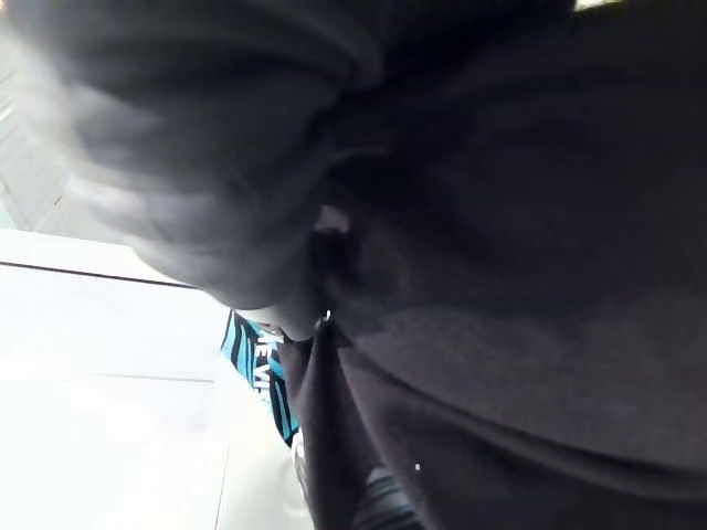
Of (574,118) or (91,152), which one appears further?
(574,118)

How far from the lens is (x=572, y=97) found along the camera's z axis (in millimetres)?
98

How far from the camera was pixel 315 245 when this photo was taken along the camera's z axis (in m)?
0.122

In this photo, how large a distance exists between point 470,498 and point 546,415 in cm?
3.5

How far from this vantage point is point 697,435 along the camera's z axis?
9.4cm

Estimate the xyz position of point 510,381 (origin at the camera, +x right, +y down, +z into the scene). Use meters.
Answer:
(0.053, 0.030, 0.107)

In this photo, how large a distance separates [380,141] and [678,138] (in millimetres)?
79

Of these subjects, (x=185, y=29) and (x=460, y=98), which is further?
(x=460, y=98)

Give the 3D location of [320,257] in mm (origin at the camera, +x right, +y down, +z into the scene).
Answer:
(-5, -8, 121)

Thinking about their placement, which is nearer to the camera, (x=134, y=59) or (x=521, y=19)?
(x=134, y=59)

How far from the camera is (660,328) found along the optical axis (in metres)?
0.105

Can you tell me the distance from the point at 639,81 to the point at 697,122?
18mm

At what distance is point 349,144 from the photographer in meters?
0.113

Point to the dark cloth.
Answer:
(496,276)

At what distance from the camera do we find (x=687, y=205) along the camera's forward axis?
10.5cm

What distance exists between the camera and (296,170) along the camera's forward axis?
9.1cm

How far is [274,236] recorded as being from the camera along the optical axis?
98 millimetres
